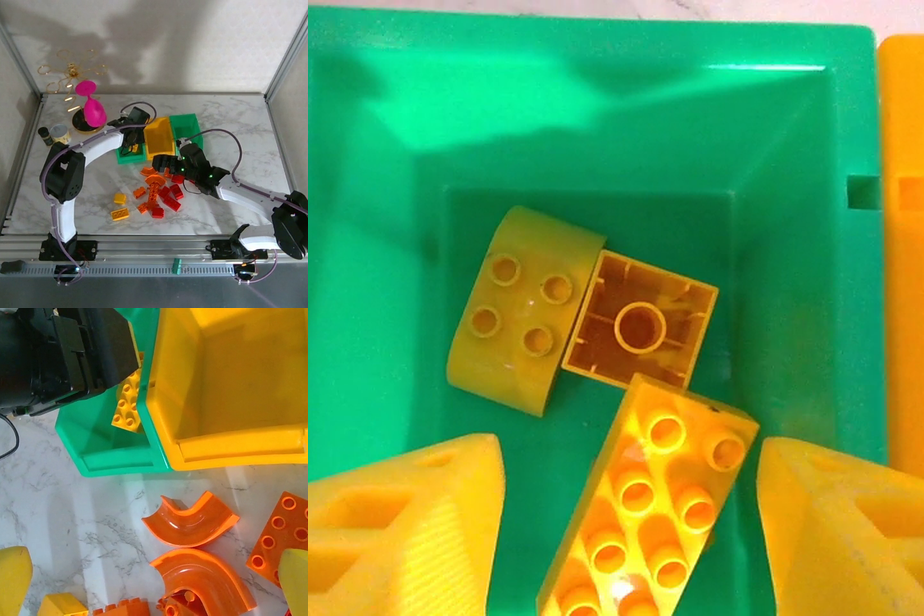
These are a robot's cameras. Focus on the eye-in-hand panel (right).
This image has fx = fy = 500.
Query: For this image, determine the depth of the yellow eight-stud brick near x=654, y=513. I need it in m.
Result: Depth: 0.118 m.
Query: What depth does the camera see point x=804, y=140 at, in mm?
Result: Maybe 109 mm.
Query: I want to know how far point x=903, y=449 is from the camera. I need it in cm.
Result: Looks like 9.1 cm.
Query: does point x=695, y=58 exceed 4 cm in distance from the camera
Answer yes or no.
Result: yes
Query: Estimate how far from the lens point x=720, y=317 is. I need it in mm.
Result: I'd say 165 mm.
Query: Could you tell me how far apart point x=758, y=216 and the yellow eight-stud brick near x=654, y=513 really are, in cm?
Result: Estimated: 8.4 cm.
